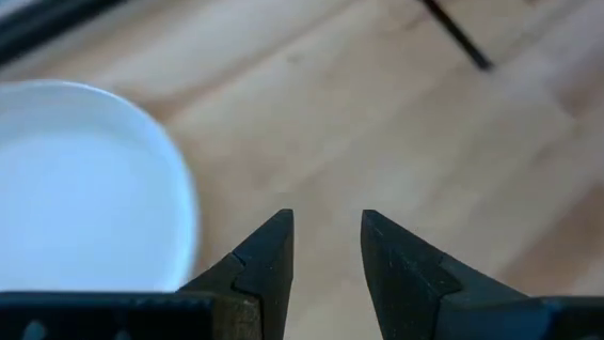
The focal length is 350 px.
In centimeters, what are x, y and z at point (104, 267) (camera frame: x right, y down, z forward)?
(-12.4, 6.1, 21.6)

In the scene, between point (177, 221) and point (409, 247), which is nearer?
point (409, 247)

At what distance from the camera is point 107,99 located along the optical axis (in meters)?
0.218

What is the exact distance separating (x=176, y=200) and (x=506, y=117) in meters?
0.254

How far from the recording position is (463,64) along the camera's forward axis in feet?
0.902

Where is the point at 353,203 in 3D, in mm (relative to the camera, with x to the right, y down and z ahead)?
(36, 23, 243)

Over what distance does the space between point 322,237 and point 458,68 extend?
172 millimetres

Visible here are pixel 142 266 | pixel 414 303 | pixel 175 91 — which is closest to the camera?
pixel 414 303

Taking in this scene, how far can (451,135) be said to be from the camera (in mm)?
261

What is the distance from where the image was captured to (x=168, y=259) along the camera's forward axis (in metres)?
0.219

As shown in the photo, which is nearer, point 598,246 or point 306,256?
point 306,256

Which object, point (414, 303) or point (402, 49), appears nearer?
point (414, 303)

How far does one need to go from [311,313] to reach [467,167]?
0.155 meters

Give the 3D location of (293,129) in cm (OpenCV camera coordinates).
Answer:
(-0.6, -2.9, 24.9)

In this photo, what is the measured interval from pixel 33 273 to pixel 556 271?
35.1 centimetres

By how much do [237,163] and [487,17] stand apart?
240 mm

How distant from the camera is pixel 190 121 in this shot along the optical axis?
242 millimetres

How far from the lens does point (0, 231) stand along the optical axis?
213mm

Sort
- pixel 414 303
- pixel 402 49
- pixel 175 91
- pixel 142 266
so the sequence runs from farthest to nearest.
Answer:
pixel 402 49, pixel 175 91, pixel 142 266, pixel 414 303

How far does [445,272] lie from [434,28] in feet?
0.867

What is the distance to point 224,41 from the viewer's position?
257mm

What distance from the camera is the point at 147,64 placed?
0.247 m

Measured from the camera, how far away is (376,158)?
251mm
